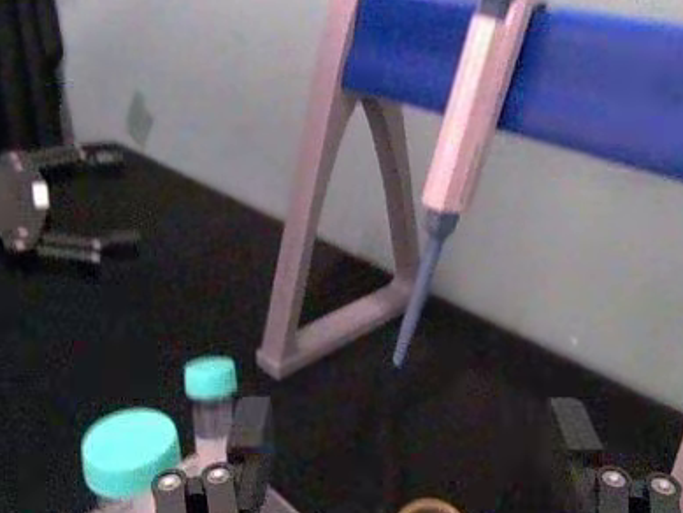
Of the surface at (x=485, y=378) and the surface at (x=181, y=79), is the latter farther from the camera? Reply YES or NO. Answer: YES.
Of the surface at (x=258, y=201) and the surface at (x=246, y=359), is the latter farther from the camera? Reply YES or NO. Answer: NO.
Of the surface at (x=116, y=109) and the surface at (x=422, y=134), is the latter farther from the camera? Reply YES or NO. Answer: NO.
Determine the distance from the surface at (x=246, y=359) to the surface at (x=422, y=134). In cm, please. Reply in plain English. Answer: I'd say 22.4 cm.
How far from the camera would you say the surface at (x=7, y=27) is? In cm, please. Reply in plain English. Answer: About 93.3 cm from the camera.
How far apart are the surface at (x=7, y=27) and the surface at (x=258, y=201) in real space, point to point? In cm, please. Reply in plain English. Answer: The distance is about 47.4 cm.
